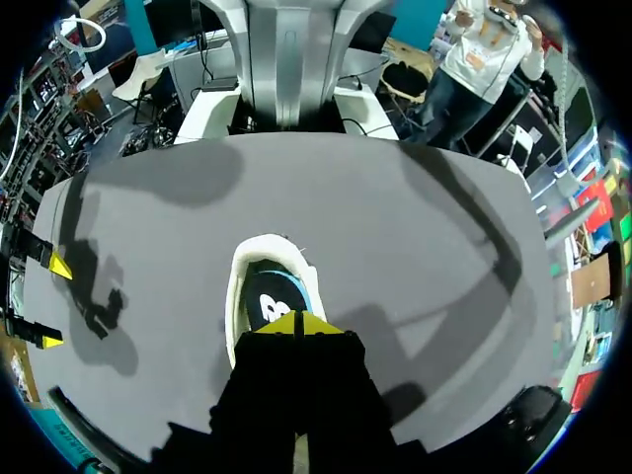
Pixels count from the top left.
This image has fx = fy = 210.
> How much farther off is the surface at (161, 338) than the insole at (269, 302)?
36 mm behind.
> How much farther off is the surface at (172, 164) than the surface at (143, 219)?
40 mm behind.
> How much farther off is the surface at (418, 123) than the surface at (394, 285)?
698 mm behind.
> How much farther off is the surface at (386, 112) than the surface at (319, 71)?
997 mm behind.
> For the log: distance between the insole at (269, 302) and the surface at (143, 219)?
About 253 mm.
